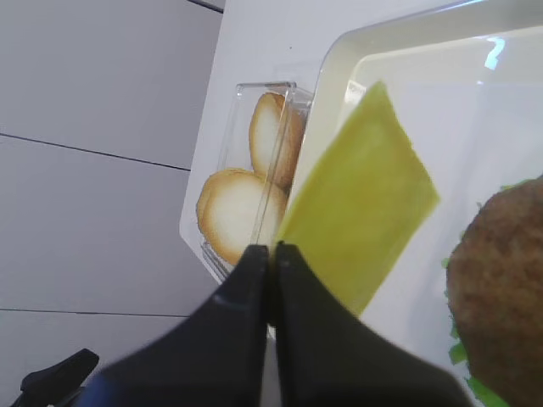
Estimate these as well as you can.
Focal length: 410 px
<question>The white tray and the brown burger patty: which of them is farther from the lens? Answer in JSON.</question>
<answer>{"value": "white tray"}</answer>
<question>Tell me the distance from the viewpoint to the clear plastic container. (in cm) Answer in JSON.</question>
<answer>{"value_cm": 46.8}</answer>
